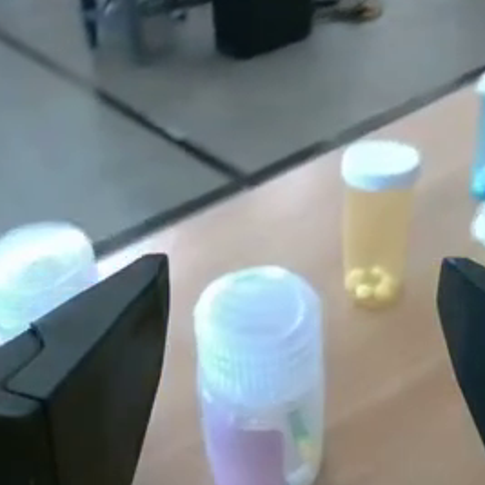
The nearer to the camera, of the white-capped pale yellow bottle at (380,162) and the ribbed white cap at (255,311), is the ribbed white cap.
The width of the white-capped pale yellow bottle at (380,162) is 25 mm.
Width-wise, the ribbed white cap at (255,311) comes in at 31 mm.
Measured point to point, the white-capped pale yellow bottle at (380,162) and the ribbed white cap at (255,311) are 82 mm apart.
